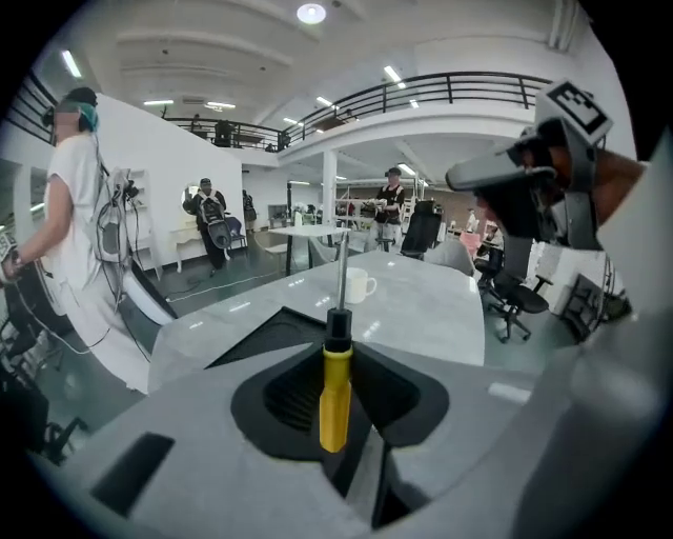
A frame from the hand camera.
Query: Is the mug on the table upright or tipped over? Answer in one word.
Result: Upright
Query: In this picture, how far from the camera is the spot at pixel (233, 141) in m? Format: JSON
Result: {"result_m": 3.64}
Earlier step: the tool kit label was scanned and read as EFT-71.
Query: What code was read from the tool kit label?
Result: The tool kit label was read as EFT-71.
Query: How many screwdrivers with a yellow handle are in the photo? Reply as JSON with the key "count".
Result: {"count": 1}
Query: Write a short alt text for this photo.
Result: Wrist-camera view of a gripper in a busy workshop
